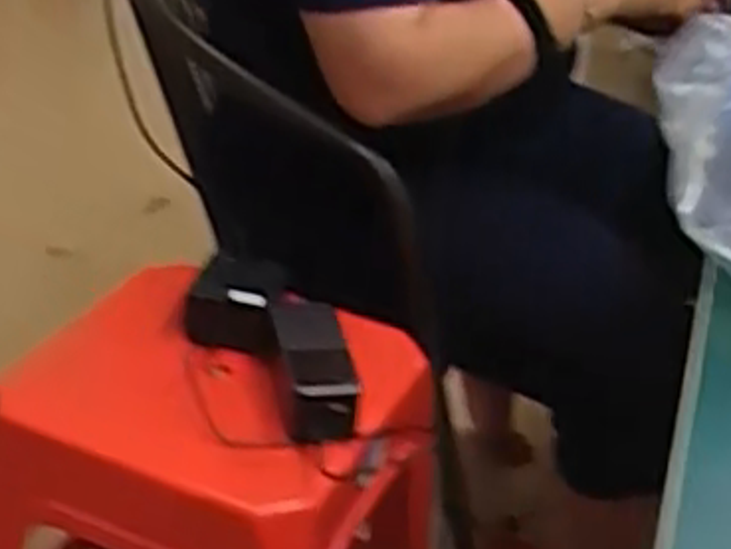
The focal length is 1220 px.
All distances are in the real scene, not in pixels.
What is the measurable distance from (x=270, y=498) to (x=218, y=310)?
0.700 feet

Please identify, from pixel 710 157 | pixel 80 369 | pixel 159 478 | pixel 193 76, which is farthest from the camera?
pixel 193 76

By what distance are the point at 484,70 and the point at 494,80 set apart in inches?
1.85

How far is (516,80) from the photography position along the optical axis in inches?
51.93

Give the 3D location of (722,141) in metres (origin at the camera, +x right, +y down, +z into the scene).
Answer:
(0.207, -0.076, 0.734)

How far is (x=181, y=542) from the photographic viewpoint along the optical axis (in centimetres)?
90.4

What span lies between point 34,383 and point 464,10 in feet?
1.718

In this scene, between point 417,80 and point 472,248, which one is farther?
point 417,80

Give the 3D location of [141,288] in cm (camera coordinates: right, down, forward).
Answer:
(-20.5, 1.3, 110.6)

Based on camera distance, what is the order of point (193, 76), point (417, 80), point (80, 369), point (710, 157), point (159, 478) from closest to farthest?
1. point (710, 157)
2. point (159, 478)
3. point (80, 369)
4. point (193, 76)
5. point (417, 80)

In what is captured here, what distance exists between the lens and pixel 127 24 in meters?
1.222

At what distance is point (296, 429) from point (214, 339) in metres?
0.137

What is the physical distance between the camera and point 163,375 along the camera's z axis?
0.954 meters

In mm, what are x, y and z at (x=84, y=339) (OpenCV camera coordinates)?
(-236, 55, 1007)

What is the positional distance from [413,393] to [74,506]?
13.25 inches

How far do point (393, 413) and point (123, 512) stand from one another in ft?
1.041

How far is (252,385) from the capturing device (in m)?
1.009

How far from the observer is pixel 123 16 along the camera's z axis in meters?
1.223

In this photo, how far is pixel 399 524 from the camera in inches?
49.29

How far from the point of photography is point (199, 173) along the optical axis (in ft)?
4.045

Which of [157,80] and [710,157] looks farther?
[157,80]

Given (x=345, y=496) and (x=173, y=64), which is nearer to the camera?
(x=345, y=496)

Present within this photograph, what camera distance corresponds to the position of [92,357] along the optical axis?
989 millimetres
